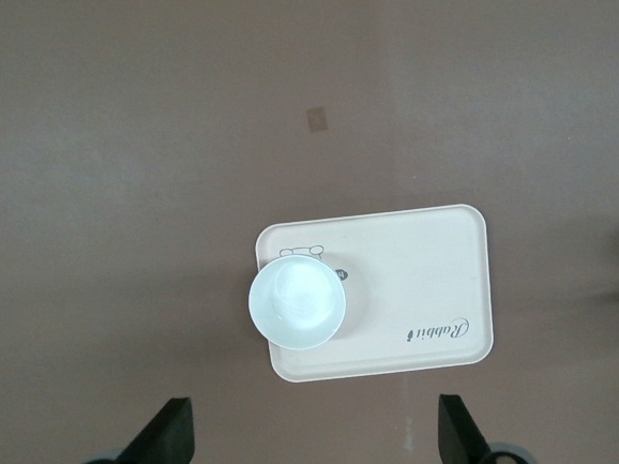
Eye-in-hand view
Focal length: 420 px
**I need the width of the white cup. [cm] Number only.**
12.0

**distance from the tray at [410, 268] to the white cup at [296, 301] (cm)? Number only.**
16.0

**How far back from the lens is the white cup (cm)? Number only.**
55.3

